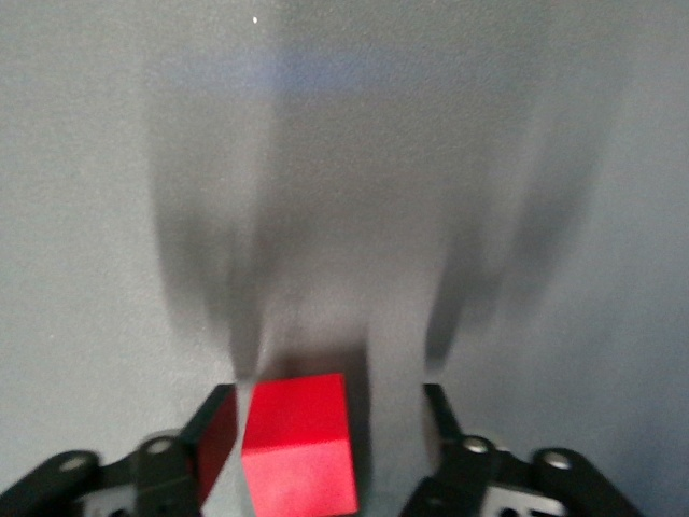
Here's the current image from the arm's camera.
Q: Straight-line distance, the point at 429,441 to the red cube at 299,447?
(A) 0.022 m
(B) 0.087 m
(C) 0.044 m
A: C
Q: What's the as-the-crow-flies distance from the point at 500,46 to the point at 116,318?
(A) 0.222 m
(B) 0.152 m
A: B
Q: Given 0.097 m, is the point at 429,441 nearer the camera than that?
(A) No
(B) Yes
A: A
Q: The point at 362,80 closer than the point at 110,497?
(A) No
(B) Yes
A: A
